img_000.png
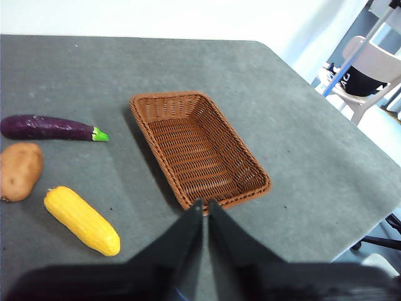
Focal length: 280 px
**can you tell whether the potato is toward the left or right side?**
Left.

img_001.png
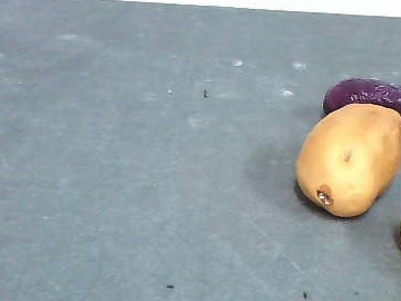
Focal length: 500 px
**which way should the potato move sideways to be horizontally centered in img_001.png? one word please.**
Left.

